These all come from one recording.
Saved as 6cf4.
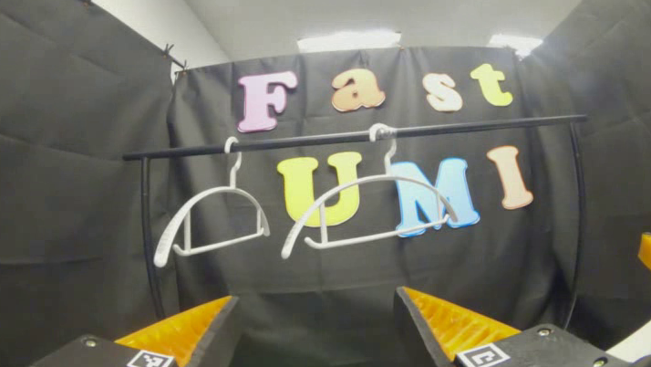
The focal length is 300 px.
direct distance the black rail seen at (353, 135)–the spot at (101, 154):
96.9 centimeters
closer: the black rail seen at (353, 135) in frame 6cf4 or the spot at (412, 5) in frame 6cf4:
the black rail seen at (353, 135) in frame 6cf4
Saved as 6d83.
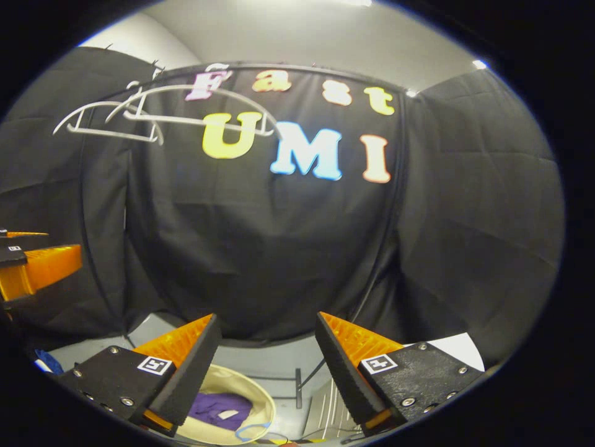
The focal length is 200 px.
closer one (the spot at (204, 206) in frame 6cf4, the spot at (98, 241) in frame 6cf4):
the spot at (98, 241) in frame 6cf4
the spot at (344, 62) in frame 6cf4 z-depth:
136.7 centimeters
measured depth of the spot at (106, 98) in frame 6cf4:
89.3 centimeters
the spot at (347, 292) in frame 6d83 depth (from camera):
107.1 centimeters
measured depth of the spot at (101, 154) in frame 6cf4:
86.9 centimeters
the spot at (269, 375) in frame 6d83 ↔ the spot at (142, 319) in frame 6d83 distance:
93.0 centimeters
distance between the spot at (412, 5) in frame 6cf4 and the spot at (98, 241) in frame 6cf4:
307.0 centimeters
